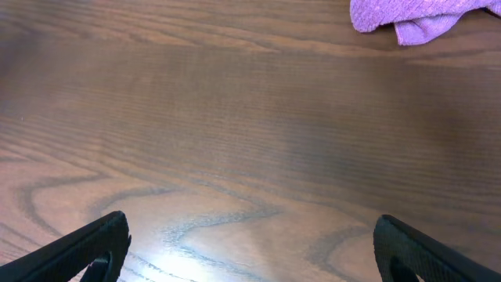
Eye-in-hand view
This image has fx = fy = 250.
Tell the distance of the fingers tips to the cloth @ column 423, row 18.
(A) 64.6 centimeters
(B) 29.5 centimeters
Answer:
(B)
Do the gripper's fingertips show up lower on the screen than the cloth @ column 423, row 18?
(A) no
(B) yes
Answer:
(B)
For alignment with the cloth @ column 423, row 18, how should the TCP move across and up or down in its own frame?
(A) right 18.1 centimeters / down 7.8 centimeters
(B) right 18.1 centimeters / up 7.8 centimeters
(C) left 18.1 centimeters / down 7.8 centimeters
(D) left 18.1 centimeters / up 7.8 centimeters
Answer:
(B)
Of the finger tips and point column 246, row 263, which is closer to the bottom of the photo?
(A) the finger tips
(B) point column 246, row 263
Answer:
(B)
